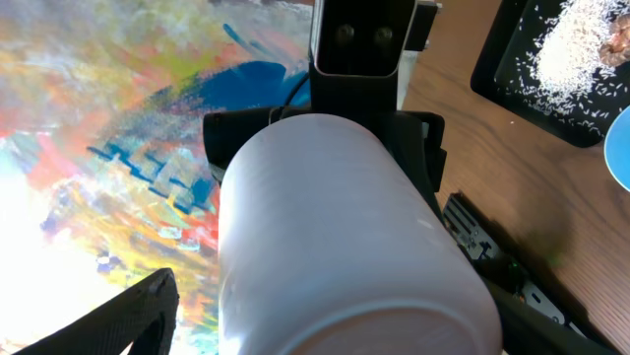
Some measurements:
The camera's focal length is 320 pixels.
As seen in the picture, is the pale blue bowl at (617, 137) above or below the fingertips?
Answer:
above
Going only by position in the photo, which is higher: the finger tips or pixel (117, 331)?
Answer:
the finger tips
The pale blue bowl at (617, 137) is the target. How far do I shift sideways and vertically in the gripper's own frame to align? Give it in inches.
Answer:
12.8 right, 1.3 down
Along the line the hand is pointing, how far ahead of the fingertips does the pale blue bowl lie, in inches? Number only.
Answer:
10.1
